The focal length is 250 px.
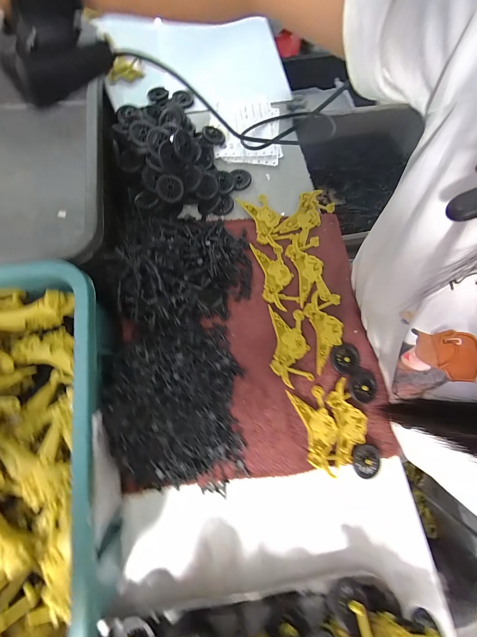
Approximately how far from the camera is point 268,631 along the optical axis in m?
0.239

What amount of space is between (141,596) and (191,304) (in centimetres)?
32.0

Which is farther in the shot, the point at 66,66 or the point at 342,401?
the point at 342,401

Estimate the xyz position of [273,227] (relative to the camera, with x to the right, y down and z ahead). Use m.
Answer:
(0.051, -0.134, 0.367)

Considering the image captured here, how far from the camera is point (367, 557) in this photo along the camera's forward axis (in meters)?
0.282

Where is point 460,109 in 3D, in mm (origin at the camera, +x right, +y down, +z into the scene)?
(125, -117, 141)

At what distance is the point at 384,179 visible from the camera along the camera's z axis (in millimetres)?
677

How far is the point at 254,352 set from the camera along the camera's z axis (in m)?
0.325

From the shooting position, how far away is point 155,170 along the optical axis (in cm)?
34.7

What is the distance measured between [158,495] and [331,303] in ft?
1.065

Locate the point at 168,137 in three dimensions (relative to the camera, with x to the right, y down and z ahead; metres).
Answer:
(-0.094, -0.243, 0.337)

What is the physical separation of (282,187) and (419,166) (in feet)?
0.881

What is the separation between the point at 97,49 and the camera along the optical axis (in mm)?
184

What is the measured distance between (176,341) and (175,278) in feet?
0.249

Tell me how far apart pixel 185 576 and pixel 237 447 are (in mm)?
140

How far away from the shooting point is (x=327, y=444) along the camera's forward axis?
29.8 cm

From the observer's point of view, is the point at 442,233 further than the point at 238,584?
No

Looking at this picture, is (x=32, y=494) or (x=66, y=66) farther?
(x=32, y=494)

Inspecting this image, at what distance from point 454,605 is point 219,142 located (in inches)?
49.01

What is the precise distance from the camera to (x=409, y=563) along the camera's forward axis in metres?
0.284

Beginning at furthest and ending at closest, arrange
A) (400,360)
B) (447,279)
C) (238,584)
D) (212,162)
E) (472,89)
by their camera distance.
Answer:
(212,162) > (238,584) > (400,360) > (447,279) > (472,89)

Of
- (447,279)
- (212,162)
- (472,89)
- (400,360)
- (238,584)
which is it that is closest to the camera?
(472,89)

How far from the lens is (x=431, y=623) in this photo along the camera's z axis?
245mm
